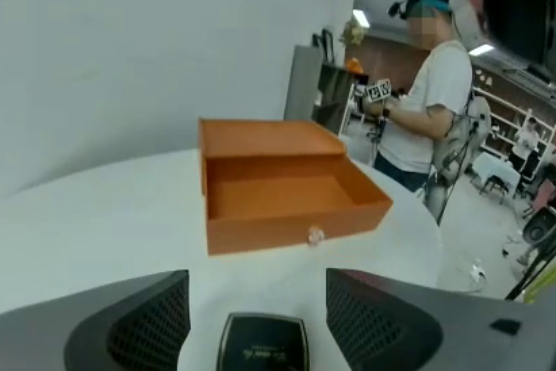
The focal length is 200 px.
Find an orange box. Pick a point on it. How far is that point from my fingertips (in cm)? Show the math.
Where the fingertips would meet: pixel (278, 266), depth ≈ 11.0 cm
Orange box: pixel (284, 186), depth ≈ 32.8 cm
Ahead = object depth − fingertip depth = 32.8 − 11.0 = 21.8 cm
Right of the fingertips ≈ 2.5 cm
Down from the fingertips ≈ -3.1 cm
Distance = √(ahead² + right² + down²) = √(21.8² + 2.5² + (-3.1)²) = 22.2 cm
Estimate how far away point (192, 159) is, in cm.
38.7
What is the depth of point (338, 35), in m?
1.212
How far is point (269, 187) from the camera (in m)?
0.322
